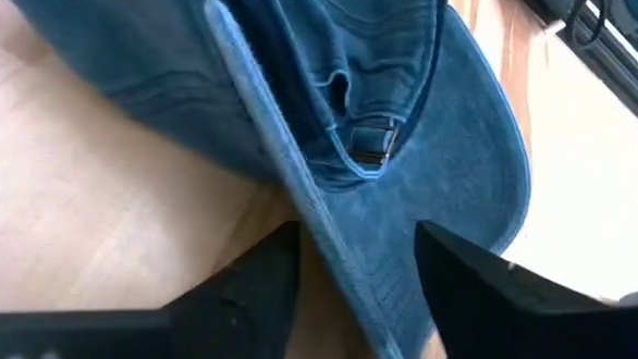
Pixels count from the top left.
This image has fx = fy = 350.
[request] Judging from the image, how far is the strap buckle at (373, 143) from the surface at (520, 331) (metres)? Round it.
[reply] 0.11m
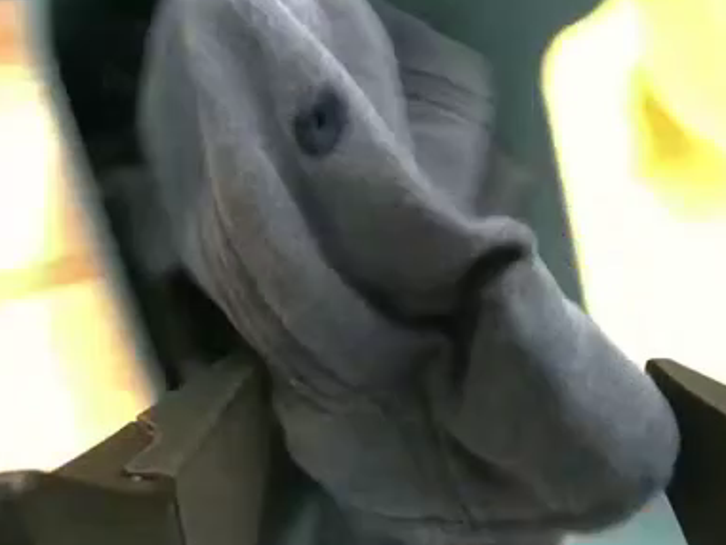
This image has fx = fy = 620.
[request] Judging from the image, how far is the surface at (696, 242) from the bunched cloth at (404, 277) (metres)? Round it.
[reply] 0.44m
